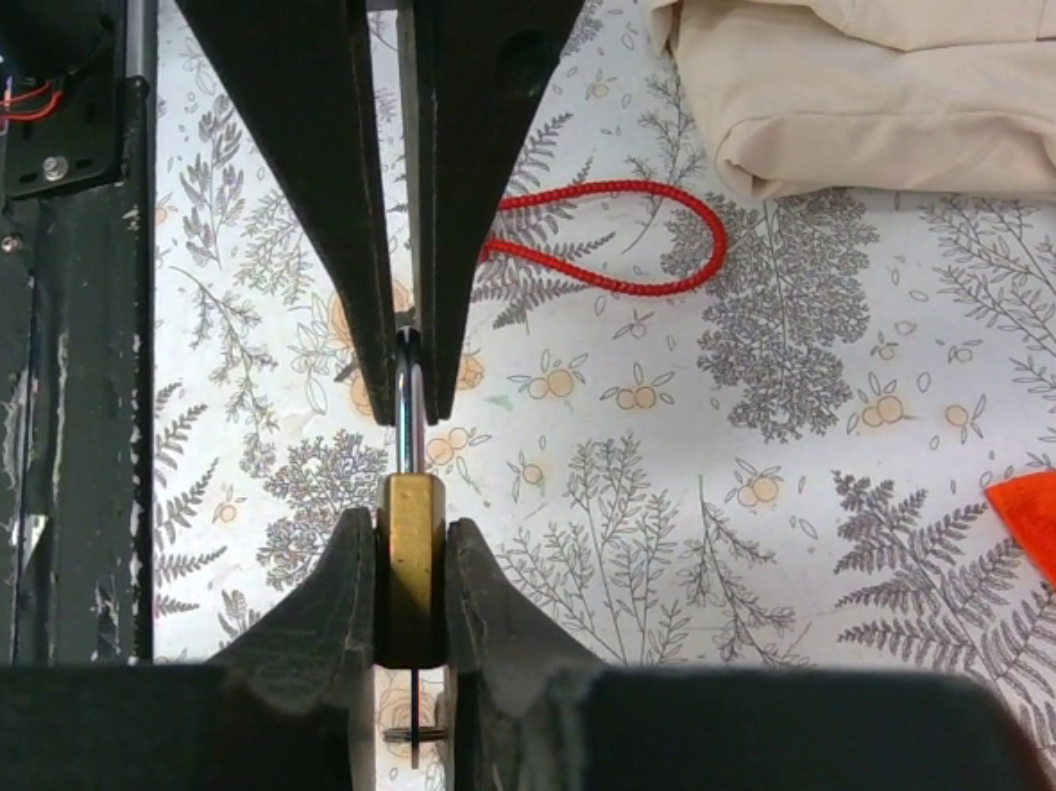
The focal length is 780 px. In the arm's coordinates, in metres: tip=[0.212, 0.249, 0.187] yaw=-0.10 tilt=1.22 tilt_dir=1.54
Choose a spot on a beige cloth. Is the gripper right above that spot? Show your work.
Beige cloth: pixel (979, 97)
Going straight down, the gripper lands at: (416, 533)
Offset right in the image: about 0.190 m
Offset up in the image: about 0.185 m
Image right, in the arm's axes = (cos(yaw), sin(yaw)) = (cos(-0.10), sin(-0.10)) = (0.995, -0.100)
Image up, in the arm's axes = (-sin(yaw), cos(yaw)) = (0.100, 0.995)
Move = offset right * image right + offset up * image up = 0.190 * (0.995, -0.100) + 0.185 * (0.100, 0.995) = (0.208, 0.165) m
Goal = tip + move = (0.212, 0.249) + (0.208, 0.165) = (0.420, 0.414) m
Length of the move = sqrt(0.208^2 + 0.165^2) = 0.265 m
Lined up (within 0.02 m)? 0.265 >= 0.02, so no
